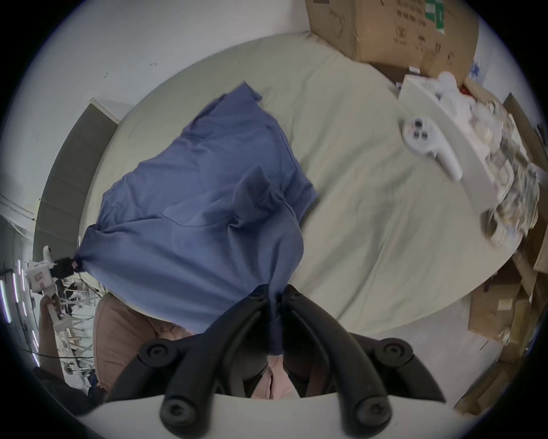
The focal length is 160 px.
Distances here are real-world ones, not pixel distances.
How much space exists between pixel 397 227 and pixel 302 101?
0.866 ft

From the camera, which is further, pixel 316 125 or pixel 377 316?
pixel 316 125

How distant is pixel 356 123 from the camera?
0.695 ft

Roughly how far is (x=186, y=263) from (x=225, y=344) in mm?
180

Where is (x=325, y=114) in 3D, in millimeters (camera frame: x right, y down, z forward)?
(87, -178, 229)

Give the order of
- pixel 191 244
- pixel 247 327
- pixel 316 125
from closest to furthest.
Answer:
pixel 247 327, pixel 191 244, pixel 316 125

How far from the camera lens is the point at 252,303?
3.12 inches

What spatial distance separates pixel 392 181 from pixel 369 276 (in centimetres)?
12.8

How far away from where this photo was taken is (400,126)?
193 mm

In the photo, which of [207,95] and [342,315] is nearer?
[342,315]

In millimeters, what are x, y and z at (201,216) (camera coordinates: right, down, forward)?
(-98, -4, 205)

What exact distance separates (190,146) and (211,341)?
317 mm

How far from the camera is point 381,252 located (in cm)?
15.8

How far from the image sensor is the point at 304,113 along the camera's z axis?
0.780 ft

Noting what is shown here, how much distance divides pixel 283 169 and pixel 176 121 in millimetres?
364

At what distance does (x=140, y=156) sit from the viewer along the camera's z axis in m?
0.343

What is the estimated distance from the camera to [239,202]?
0.644 ft

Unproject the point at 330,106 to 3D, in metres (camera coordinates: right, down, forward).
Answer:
(0.101, -0.203, 0.232)

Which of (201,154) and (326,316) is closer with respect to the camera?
(326,316)

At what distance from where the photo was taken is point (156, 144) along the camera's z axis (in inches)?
12.92

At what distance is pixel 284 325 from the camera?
0.082 metres

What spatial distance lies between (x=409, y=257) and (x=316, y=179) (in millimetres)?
154

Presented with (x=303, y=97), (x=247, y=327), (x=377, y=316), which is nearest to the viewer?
(x=247, y=327)
